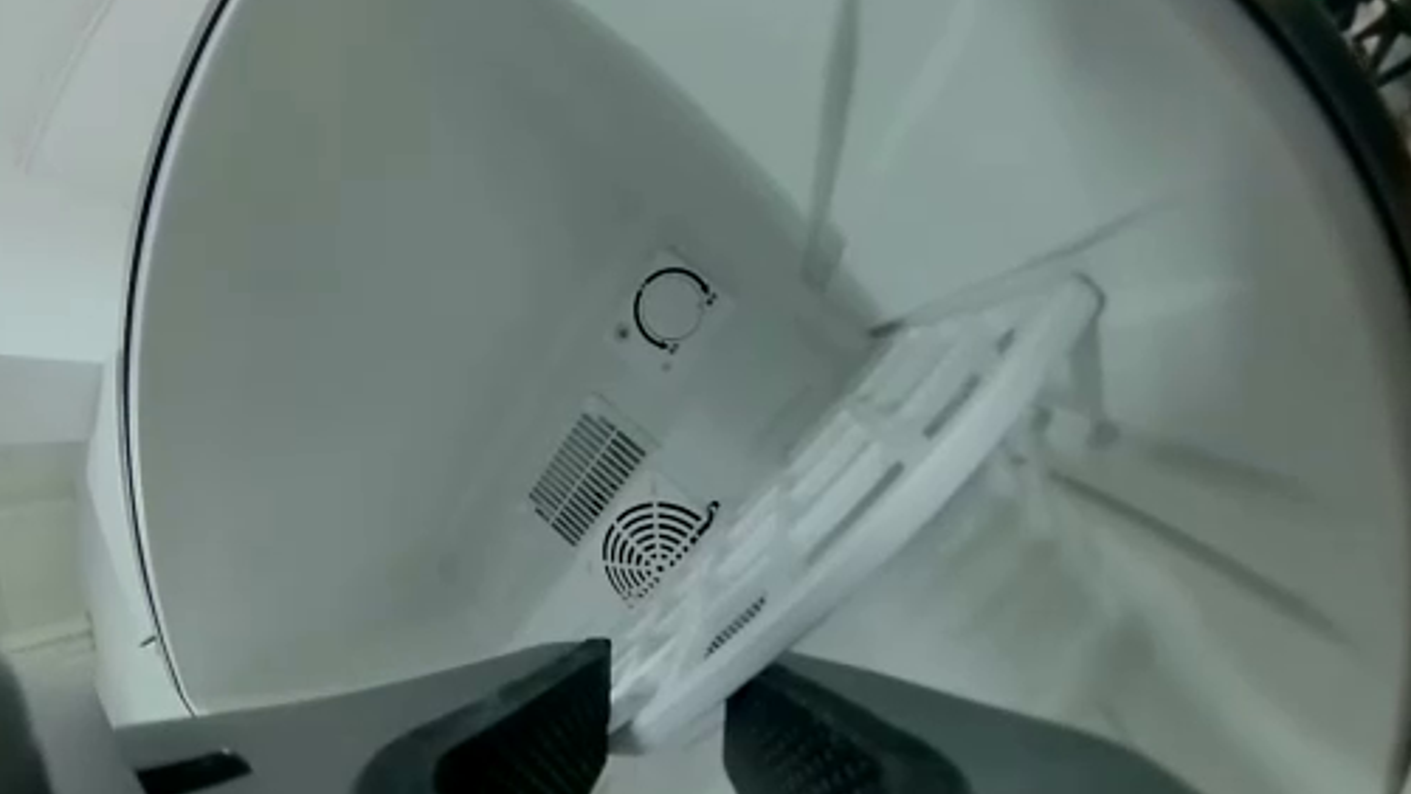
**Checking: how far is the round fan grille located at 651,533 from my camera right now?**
roughly 10.0 in

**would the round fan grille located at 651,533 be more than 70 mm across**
no

